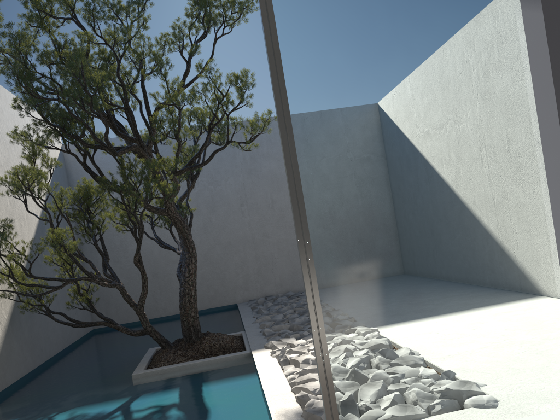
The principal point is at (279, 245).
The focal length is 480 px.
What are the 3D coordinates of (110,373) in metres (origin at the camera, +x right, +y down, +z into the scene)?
(-1.53, 1.15, 4.35)

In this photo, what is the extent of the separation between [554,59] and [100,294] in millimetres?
6751

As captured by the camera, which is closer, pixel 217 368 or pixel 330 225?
pixel 330 225

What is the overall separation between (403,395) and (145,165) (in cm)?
287

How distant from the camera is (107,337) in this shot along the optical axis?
6.44 meters

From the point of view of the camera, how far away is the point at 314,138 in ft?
5.24

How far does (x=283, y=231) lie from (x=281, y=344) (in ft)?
11.8

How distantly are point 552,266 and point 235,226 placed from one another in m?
5.95

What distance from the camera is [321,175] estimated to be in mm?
1600

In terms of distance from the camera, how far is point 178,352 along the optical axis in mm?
4273

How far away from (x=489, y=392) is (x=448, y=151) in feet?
2.77

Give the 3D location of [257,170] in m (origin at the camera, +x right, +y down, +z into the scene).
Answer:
(-0.35, -1.15, 7.45)

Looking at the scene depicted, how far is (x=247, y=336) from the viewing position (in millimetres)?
4781

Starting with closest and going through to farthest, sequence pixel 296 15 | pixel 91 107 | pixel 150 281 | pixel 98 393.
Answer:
pixel 296 15 < pixel 91 107 < pixel 98 393 < pixel 150 281

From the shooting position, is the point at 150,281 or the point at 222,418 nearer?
the point at 222,418

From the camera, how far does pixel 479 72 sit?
5.47 ft

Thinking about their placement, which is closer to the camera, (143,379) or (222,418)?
(222,418)

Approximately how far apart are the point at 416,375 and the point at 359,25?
46.9 inches

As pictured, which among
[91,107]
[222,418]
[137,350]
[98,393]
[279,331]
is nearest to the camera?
[222,418]

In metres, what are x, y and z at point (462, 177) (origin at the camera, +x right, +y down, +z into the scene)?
(0.63, -0.23, 1.66)

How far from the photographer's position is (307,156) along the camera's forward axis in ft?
5.23

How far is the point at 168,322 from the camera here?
695 centimetres

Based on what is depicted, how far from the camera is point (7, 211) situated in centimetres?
485
